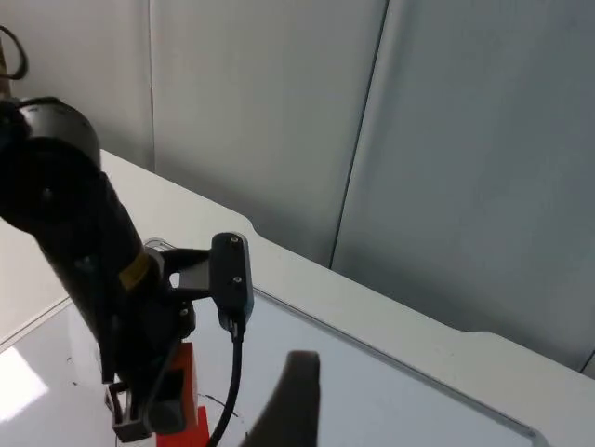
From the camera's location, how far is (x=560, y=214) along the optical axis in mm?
687

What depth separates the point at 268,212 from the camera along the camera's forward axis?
37.44 inches

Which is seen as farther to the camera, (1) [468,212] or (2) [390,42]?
(1) [468,212]

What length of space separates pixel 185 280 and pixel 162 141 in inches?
25.75

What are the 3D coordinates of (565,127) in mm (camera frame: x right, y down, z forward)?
(298, -125, 633)

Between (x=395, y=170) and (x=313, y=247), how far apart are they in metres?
0.217

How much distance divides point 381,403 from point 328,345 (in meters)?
0.100

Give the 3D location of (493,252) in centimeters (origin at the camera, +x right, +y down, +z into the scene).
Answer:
(26.3, 1.8, 76.1)

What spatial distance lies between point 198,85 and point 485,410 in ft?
2.031

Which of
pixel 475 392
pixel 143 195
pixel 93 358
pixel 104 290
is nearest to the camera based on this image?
pixel 104 290

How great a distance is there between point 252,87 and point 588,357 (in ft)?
1.959

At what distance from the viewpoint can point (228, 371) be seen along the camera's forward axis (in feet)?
2.177

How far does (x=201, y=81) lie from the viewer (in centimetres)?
88.1

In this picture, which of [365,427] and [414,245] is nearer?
[365,427]

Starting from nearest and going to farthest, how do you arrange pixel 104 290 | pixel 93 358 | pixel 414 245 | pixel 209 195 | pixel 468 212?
pixel 104 290 → pixel 93 358 → pixel 468 212 → pixel 414 245 → pixel 209 195

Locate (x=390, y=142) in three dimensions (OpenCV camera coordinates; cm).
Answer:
(12.6, -13.0, 75.7)

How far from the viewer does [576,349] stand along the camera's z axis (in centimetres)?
76.9

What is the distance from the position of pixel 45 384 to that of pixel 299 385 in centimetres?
60.4

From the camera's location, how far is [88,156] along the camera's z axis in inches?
11.66

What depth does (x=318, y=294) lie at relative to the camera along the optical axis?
0.803 meters

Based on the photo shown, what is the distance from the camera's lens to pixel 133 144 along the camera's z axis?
1.048 metres

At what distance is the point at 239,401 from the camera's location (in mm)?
633
